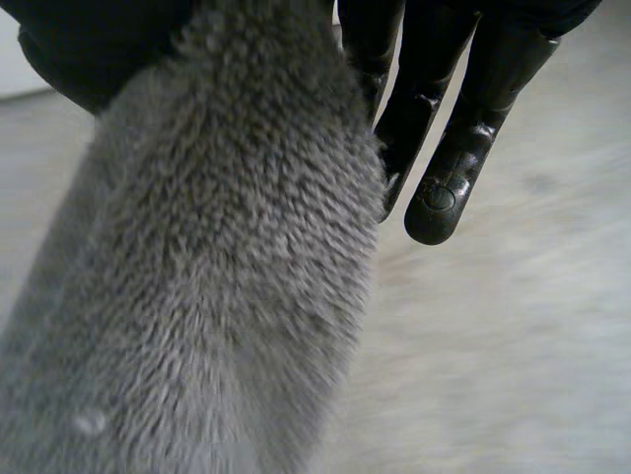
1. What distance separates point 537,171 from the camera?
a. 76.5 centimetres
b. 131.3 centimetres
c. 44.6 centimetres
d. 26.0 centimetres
a. 76.5 centimetres
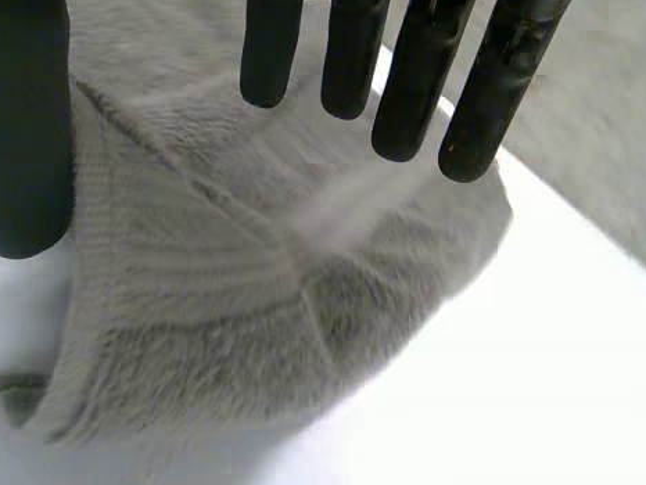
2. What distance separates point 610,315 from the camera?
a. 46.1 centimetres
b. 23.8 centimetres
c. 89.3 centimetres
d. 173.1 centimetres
a. 46.1 centimetres
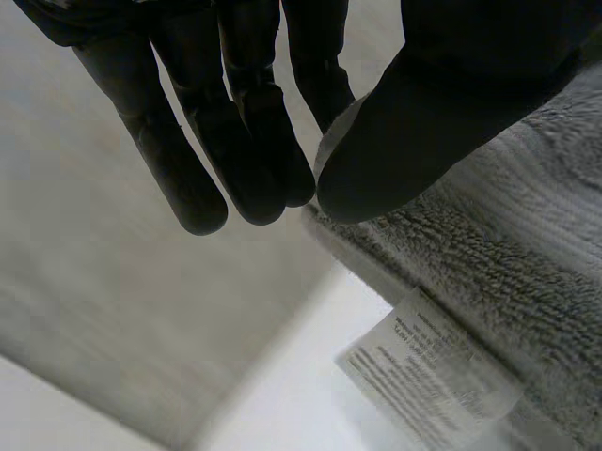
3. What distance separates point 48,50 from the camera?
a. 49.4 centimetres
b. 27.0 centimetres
a. 49.4 centimetres
